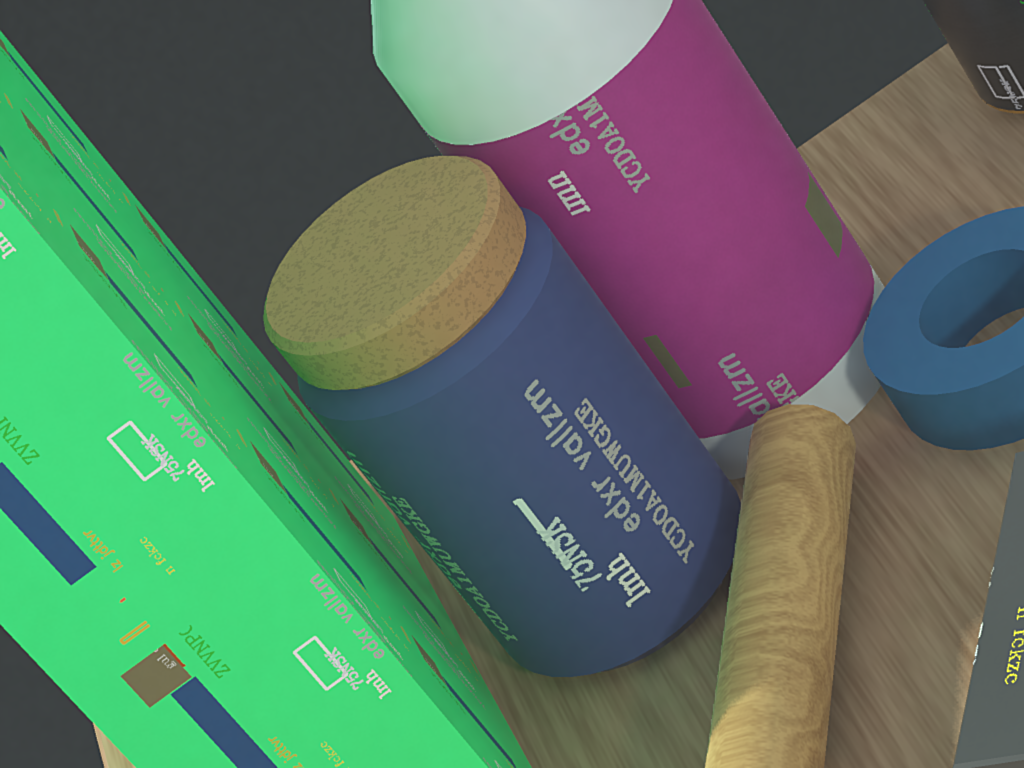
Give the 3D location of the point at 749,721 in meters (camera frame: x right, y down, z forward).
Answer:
(0.050, 0.070, 0.626)

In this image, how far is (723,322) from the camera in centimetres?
69.9

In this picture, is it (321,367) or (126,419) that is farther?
(321,367)

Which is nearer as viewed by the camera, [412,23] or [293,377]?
[412,23]

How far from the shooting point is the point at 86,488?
0.559 meters

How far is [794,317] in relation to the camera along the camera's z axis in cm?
70.5

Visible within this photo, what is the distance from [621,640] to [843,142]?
0.609 ft

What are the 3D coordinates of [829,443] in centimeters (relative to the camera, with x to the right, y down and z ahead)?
(7.3, 1.4, 68.8)

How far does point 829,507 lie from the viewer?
67.5 centimetres

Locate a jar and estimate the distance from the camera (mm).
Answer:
[504,417], 652 mm

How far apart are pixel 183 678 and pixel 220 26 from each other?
208.5cm

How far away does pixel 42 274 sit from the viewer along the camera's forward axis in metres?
0.537

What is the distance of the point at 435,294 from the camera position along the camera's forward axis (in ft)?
2.092

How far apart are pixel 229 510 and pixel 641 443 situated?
0.442 ft

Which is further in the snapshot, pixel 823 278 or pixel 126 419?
pixel 823 278

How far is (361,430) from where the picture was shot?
25.87 inches

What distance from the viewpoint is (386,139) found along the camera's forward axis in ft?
7.580

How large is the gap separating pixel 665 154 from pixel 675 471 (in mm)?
72
